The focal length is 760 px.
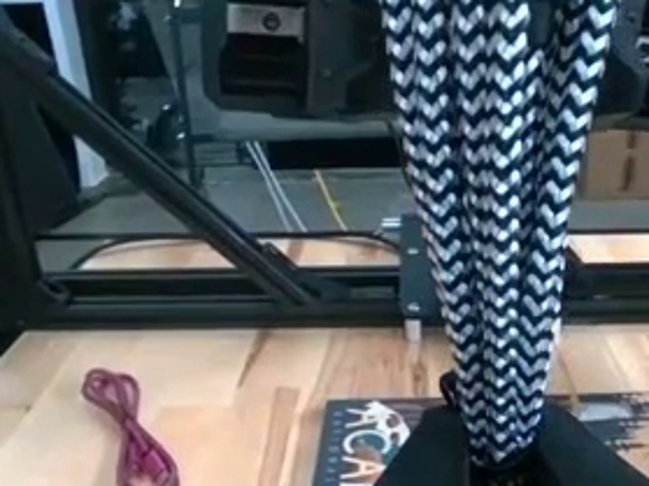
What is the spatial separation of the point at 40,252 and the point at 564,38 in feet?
2.033

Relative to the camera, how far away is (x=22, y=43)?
0.531m

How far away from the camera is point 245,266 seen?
58.2cm

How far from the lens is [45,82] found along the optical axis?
21.02 inches

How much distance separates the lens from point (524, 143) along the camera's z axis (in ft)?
0.245

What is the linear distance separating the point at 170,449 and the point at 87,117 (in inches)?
9.32

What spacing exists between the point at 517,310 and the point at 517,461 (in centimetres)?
2.0

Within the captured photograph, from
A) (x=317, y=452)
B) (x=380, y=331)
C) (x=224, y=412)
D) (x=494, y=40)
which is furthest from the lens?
(x=380, y=331)

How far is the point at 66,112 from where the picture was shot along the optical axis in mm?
544

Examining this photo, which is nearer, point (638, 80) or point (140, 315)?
point (638, 80)

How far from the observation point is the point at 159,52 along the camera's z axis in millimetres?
3539

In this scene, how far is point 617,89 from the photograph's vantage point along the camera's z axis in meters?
0.263

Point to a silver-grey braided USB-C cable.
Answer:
[475, 166]

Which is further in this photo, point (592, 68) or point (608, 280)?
point (608, 280)

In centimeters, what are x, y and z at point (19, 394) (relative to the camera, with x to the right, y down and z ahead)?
(-20.2, 10.3, 52.4)

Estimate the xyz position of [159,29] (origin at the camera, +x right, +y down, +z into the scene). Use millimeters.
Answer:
(-708, -932, 3491)

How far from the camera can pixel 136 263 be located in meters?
0.683

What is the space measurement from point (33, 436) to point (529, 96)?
47.3 cm
